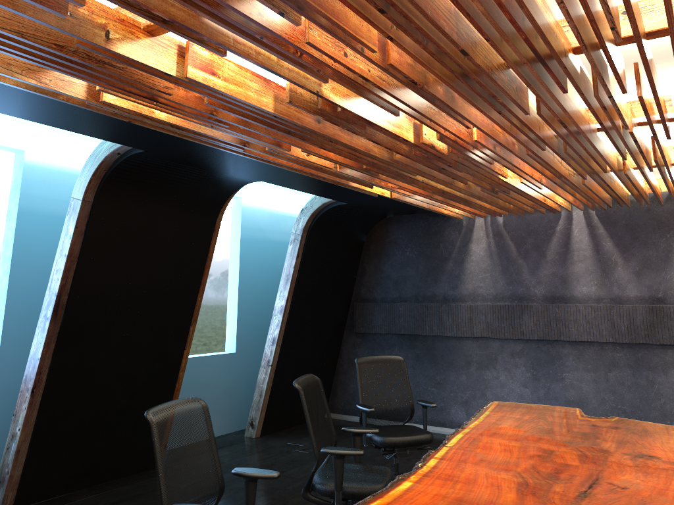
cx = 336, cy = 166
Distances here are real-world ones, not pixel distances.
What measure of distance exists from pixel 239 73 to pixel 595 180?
12.5 feet

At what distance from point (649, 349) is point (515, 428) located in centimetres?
326

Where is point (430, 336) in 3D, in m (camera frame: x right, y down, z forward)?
(1.35, 2.46, 8.30)

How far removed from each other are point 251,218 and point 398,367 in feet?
12.0

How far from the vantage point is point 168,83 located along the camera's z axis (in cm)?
321

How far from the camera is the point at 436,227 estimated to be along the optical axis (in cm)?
857

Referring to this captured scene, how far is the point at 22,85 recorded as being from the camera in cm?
315

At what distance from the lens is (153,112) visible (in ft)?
11.9

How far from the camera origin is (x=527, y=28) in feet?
8.28

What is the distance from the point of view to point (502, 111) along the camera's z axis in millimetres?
3545

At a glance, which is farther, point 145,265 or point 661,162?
point 145,265

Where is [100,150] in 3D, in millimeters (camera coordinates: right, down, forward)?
(-2103, -140, 5131)

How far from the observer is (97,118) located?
407 cm

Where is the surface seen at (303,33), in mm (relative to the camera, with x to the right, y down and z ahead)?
(-153, -613, 2664)

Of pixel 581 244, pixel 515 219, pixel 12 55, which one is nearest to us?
pixel 12 55

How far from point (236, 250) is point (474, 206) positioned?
11.7ft

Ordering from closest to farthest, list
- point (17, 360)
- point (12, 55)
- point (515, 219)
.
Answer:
point (12, 55) → point (17, 360) → point (515, 219)

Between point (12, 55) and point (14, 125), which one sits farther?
point (14, 125)

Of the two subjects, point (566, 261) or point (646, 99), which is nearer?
point (646, 99)

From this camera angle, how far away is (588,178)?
19.5 ft

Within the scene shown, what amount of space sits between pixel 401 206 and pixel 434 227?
2.88ft

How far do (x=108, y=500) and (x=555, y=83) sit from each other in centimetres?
521

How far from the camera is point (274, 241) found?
30.2ft
